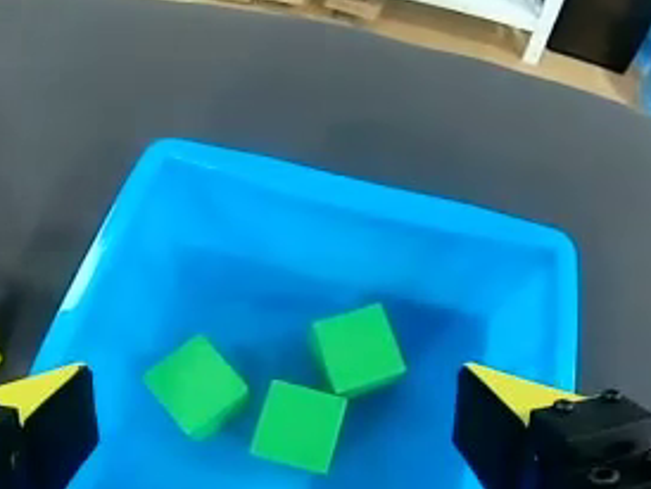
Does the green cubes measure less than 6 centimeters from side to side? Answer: Yes
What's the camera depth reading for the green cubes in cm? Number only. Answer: 18.1
